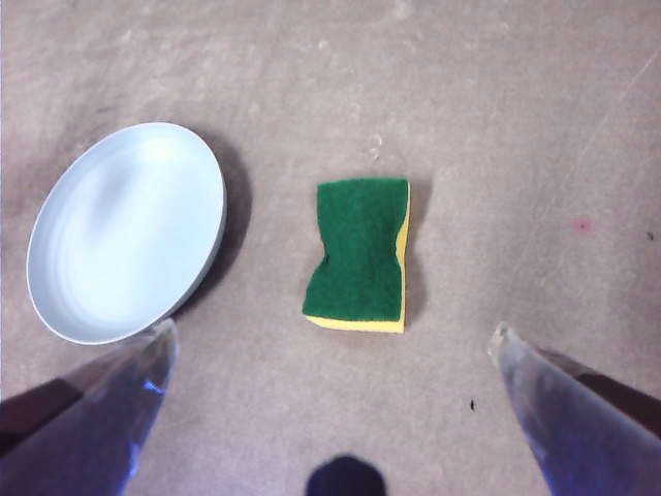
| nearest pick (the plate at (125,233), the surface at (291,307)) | surface at (291,307) |
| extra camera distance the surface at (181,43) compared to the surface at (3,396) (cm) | 8.0 |
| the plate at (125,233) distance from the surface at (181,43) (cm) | 21.2 |
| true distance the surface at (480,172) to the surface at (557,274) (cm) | 8.7 |
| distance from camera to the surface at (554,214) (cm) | 30.3 |
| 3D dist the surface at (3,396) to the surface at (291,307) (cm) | 27.7 |
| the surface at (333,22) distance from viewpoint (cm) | 42.4 |
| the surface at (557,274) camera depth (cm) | 29.0 |
